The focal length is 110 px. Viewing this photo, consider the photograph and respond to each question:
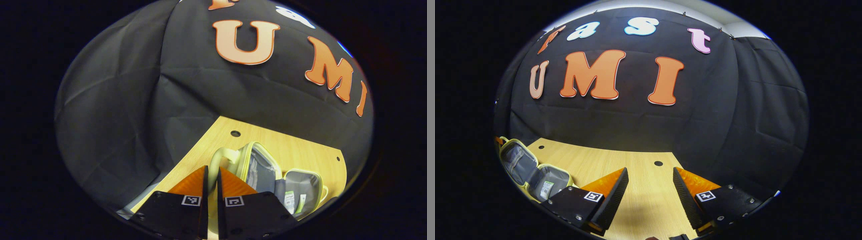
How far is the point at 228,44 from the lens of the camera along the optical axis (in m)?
0.40

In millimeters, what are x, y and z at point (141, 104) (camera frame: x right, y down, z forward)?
(-459, -124, 559)

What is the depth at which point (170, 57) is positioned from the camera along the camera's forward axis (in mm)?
543

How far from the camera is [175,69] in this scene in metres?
0.58

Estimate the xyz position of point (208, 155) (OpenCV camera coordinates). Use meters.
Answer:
(-0.020, 0.162, 0.440)

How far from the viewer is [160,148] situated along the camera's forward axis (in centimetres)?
78.9

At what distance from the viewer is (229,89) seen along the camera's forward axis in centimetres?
56.9

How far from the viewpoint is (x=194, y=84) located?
2.047ft

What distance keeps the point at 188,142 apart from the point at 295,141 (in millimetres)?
800

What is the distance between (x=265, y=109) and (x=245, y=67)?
286 millimetres

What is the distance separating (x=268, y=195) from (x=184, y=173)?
340 mm

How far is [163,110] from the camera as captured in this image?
0.72 meters

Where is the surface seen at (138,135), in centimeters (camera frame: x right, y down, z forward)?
(-49.5, 10.6, 57.5)

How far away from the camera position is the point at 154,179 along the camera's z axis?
2.571 ft

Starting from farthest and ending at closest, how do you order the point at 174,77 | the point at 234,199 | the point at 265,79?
1. the point at 174,77
2. the point at 265,79
3. the point at 234,199

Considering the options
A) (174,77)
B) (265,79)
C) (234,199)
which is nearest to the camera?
(234,199)

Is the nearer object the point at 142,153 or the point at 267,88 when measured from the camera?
the point at 267,88

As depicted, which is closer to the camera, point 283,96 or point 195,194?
point 195,194

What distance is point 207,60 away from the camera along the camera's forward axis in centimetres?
50.4

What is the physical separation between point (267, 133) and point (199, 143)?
440 millimetres

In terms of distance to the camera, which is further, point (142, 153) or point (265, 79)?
point (142, 153)

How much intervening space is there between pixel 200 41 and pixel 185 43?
10.1 cm

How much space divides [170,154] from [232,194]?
0.91 m
